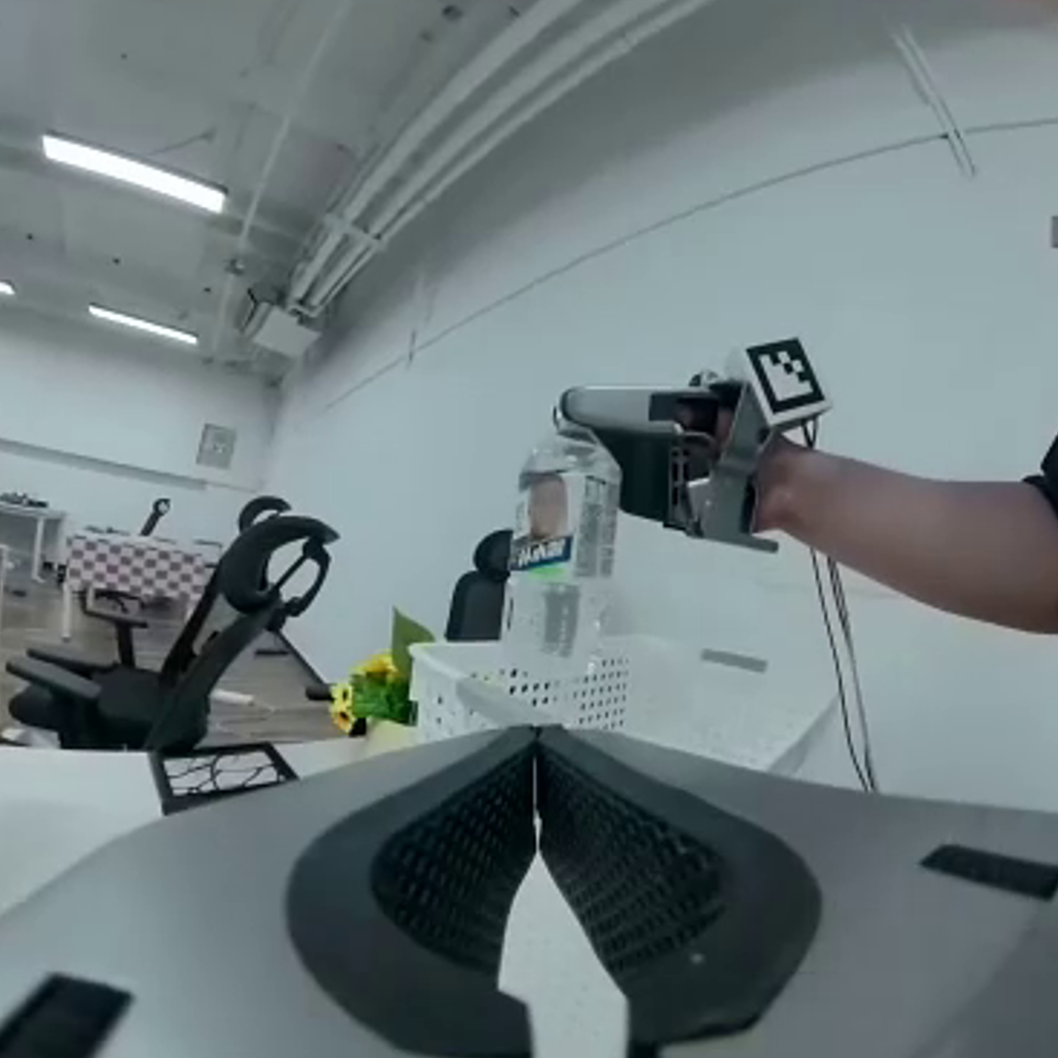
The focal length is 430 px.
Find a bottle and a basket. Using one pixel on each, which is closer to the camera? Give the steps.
Bottle: pixel (563, 557), depth: about 27.6 cm
Basket: pixel (727, 707), depth: about 45.3 cm
Comparison: 27.6 < 45.3
Closer: bottle
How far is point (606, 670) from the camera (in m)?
0.497
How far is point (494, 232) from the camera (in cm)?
200.4
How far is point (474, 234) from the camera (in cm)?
217.0
